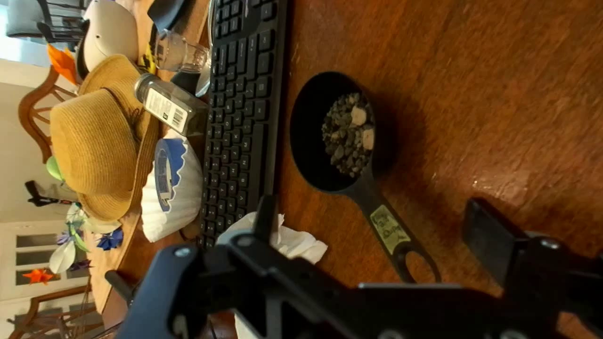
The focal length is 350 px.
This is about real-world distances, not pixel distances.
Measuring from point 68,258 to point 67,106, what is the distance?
339 millimetres

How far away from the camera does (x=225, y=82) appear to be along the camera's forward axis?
16.03 inches

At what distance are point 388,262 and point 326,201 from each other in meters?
0.077

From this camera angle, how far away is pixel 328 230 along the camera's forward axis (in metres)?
0.300

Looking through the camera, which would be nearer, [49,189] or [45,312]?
[45,312]

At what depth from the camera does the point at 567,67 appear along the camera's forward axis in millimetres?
178

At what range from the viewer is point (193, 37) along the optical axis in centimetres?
52.8

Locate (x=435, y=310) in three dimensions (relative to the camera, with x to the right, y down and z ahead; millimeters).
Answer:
(33, 35, 87)

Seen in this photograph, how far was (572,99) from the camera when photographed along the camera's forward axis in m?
0.176

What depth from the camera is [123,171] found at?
0.605 metres

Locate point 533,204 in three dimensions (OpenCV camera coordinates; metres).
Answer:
(0.123, 0.018, 0.186)

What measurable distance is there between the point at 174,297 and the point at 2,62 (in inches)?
74.58

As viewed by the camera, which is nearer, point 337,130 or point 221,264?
point 221,264

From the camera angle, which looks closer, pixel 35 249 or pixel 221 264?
pixel 221 264

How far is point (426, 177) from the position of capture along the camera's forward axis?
0.233m

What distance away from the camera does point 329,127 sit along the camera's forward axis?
0.952 ft

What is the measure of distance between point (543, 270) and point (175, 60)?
0.460 metres

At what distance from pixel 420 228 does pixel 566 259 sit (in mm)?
128

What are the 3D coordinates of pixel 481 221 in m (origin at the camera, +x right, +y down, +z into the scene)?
(0.074, 0.021, 0.144)

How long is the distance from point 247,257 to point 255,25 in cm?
32.6

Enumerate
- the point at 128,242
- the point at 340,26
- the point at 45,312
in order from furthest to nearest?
the point at 45,312
the point at 128,242
the point at 340,26

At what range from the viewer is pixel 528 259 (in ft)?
0.330

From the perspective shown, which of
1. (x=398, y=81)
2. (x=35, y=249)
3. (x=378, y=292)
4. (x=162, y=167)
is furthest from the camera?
(x=35, y=249)
